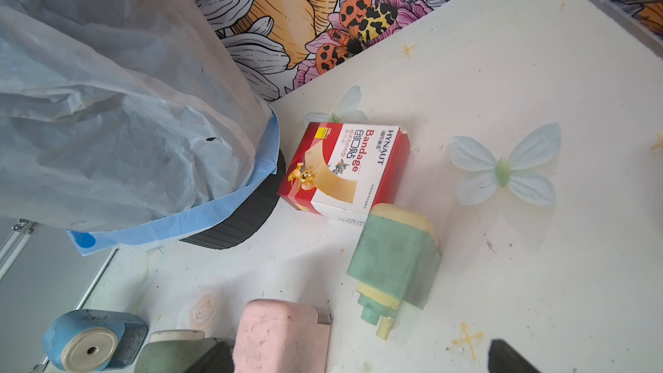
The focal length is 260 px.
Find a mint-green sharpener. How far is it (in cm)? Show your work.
Location: (395, 263)
Opposite edges: (372, 324), (414, 212)
Span in pixels = √((414 - 372)² + (324 - 212)²) = 120 px
True span ≈ 8.5 cm
Distance = focal length · true span / span in pixels = 260 · 8.5 / 120 = 18.4 cm
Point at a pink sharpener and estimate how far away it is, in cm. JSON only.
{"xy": [279, 356], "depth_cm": 20.0}
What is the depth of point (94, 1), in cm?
16.6
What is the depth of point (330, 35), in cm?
41.2
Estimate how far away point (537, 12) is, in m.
0.32
